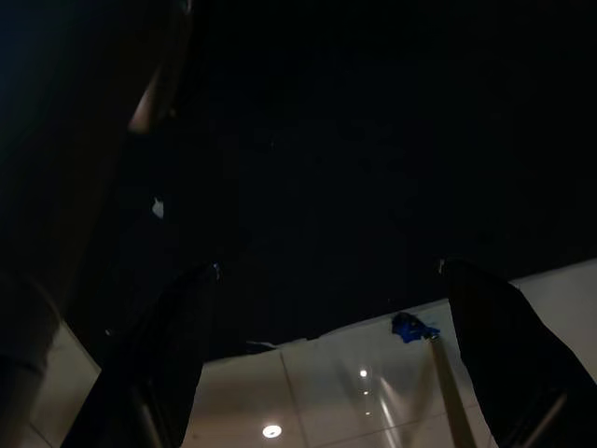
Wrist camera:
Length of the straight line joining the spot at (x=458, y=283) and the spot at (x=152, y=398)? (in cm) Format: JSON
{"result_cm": 7.8}
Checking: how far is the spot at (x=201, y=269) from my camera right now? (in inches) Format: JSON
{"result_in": 4.0}
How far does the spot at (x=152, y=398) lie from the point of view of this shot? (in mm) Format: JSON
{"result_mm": 65}
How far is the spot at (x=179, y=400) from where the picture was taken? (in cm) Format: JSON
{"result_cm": 7.7}
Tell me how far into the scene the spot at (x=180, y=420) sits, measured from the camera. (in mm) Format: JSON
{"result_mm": 78}
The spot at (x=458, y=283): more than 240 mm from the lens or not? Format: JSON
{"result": false}
